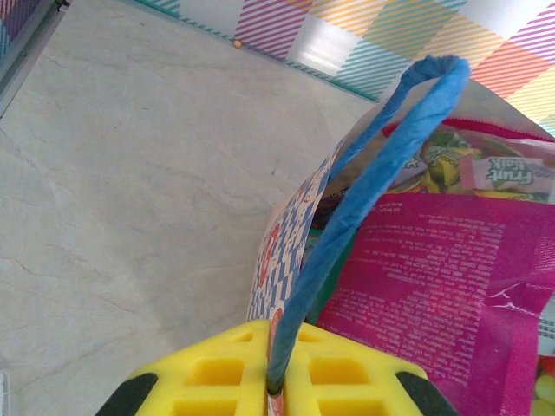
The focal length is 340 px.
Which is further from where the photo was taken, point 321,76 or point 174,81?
point 321,76

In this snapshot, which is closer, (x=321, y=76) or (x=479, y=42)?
(x=479, y=42)

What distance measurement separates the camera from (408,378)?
6.1 cm

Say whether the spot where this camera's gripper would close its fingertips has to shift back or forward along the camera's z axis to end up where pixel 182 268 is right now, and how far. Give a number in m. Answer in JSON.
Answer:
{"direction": "forward", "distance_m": 0.286}

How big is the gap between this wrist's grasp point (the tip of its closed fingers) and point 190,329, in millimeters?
296

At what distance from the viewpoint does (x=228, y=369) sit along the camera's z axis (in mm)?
71

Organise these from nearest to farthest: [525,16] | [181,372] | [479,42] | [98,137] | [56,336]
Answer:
[181,372] < [56,336] < [98,137] < [525,16] < [479,42]

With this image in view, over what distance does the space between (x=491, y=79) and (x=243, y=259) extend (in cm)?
47.0

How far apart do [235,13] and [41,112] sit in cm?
29.6

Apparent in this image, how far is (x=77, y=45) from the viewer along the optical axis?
429 mm

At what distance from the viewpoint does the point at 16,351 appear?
305mm

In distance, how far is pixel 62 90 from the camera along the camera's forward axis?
1.320 ft

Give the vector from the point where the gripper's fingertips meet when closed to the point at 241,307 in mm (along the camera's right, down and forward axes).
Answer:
(-36, 76, 292)

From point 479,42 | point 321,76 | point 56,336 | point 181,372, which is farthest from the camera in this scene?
point 321,76

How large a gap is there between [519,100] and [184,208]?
55.5cm

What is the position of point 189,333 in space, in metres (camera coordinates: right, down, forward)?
(-0.088, 0.131, 0.358)

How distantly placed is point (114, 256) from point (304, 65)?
0.413 metres

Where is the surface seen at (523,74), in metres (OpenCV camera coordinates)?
(0.375, -0.202, 0.504)

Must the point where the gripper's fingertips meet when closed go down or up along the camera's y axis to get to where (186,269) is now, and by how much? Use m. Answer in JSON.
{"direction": "down", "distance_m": 0.033}

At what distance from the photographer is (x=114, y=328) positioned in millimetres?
337

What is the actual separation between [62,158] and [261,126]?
0.249m

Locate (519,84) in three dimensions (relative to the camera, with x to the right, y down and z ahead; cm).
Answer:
(38.2, -19.3, 52.1)

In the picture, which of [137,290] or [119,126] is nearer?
[137,290]

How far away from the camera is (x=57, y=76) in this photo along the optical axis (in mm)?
406

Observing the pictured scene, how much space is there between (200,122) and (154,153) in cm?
7.7

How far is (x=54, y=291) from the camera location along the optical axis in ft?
1.084

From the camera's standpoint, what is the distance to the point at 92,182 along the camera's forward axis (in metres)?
0.378
